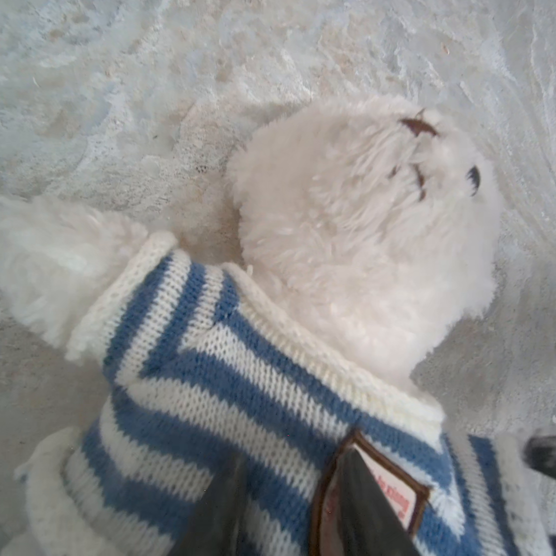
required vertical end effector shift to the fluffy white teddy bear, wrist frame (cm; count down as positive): -2
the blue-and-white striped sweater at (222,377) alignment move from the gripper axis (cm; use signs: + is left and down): [+2, -2]
